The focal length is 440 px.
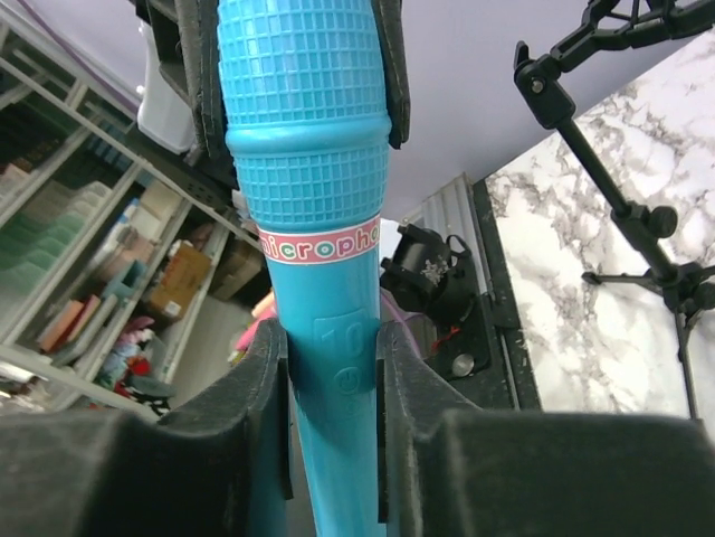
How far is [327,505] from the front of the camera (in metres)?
0.15

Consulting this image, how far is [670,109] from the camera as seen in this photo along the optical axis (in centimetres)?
52.7

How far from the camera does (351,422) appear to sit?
135mm

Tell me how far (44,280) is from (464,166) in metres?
1.92

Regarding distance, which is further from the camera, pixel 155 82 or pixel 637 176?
pixel 637 176

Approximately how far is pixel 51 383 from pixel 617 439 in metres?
2.21

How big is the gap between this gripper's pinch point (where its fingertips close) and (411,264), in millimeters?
365

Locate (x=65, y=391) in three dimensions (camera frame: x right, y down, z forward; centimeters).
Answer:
(-121.9, 49.5, 179.1)

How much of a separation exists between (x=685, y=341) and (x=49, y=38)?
36.38 inches

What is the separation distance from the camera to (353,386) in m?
0.13

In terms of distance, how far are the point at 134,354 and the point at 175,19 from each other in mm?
2167

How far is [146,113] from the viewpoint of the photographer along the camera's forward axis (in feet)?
1.34

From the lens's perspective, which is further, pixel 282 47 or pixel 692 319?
pixel 692 319

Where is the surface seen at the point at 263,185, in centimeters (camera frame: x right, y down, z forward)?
(-2.4, -2.1, 10.7)

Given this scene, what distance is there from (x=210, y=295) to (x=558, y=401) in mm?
2899

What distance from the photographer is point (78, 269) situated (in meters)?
2.04

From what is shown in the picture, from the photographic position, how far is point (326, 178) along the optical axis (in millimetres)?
105

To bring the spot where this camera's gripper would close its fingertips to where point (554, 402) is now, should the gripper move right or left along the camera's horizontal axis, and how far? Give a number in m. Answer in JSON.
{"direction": "right", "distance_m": 0.040}

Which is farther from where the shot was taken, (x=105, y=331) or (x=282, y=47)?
(x=105, y=331)

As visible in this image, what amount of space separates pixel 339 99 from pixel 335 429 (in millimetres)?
95

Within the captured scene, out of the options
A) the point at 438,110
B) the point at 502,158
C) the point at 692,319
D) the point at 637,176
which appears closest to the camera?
the point at 692,319

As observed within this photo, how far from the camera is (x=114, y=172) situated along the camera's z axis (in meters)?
2.49

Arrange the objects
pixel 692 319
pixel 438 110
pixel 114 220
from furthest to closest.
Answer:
1. pixel 114 220
2. pixel 438 110
3. pixel 692 319

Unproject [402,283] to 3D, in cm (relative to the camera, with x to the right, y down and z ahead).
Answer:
(4.9, 1.5, 51.1)

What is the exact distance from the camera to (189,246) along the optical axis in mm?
2448

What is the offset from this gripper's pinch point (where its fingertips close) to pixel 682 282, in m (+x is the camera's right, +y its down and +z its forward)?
(0.262, -0.010, 0.196)

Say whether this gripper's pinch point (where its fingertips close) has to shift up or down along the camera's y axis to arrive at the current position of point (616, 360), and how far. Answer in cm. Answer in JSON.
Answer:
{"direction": "down", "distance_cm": 6.5}
